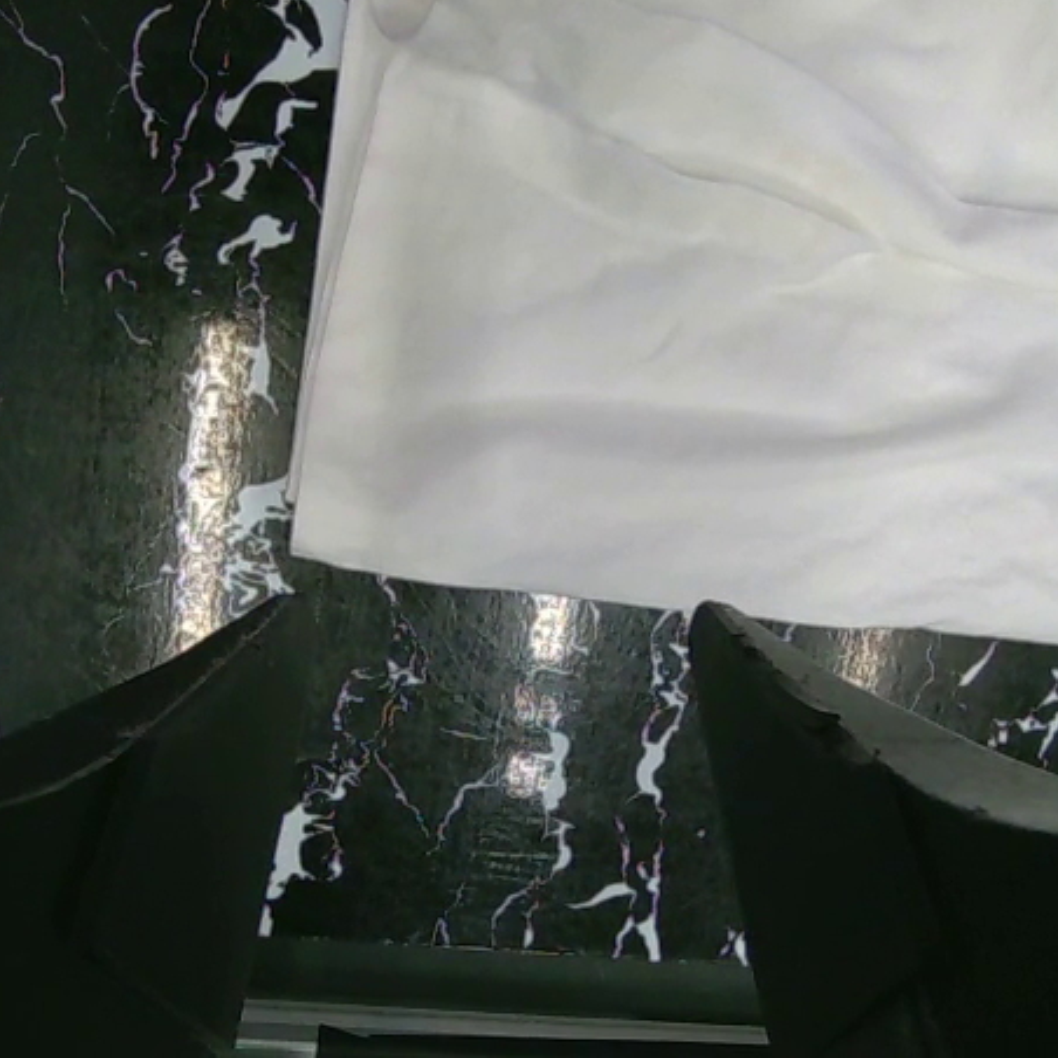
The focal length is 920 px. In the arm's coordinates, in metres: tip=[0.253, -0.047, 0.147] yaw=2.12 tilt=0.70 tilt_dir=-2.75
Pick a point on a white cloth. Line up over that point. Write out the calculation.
White cloth: pixel (782, 275)
Spot straight below the gripper: (450, 492)
Offset right in the picture ≈ 0.096 m
Offset up in the picture ≈ 0.065 m
Picture right, in the arm's axes = (cos(yaw), sin(yaw)) = (cos(2.12), sin(2.12)) = (-0.522, 0.853)
Picture up, in the arm's axes = (-sin(yaw), cos(yaw)) = (-0.853, -0.522)
Move = offset right × picture right + offset up × picture up = 0.096 × (-0.522, 0.853) + 0.065 × (-0.853, -0.522) = (-0.106, 0.048) m
Target = tip + move = (0.253, -0.047) + (-0.106, 0.048) = (0.147, 0.001) m
Distance to move = √((-0.106)² + 0.048²) = 0.116 m
Lined up before the move (within 0.02 m)? 0.116 ≥ 0.02, so no
